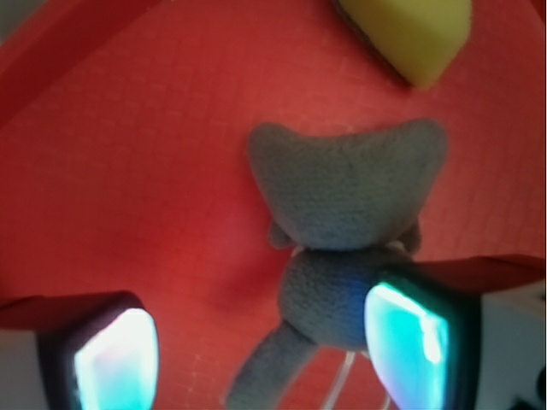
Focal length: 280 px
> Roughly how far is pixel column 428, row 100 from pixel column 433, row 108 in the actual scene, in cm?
I get 0.4 cm.
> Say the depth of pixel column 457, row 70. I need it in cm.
Maybe 9.6 cm.
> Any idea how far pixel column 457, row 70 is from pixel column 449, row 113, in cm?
Somewhere around 1.6 cm.
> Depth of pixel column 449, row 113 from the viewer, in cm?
It's roughly 9.8 cm from the lens.
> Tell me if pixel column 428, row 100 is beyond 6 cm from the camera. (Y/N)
Y
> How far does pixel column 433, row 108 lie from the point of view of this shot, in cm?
That's 9.8 cm.
